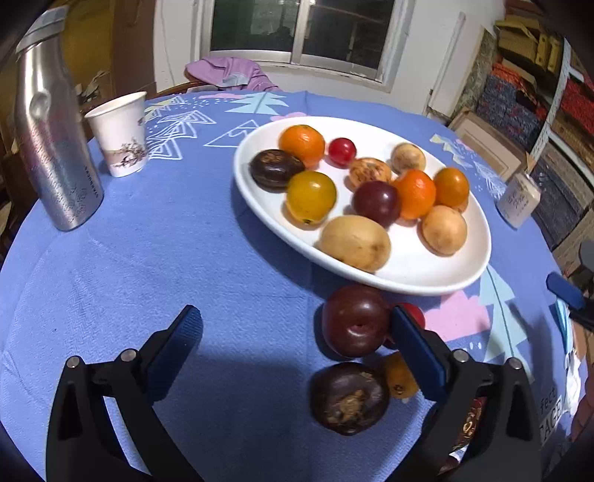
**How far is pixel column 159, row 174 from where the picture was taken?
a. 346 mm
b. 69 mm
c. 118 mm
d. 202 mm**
d. 202 mm

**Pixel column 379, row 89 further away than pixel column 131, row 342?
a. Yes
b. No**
a. Yes

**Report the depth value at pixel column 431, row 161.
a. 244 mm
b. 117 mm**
a. 244 mm

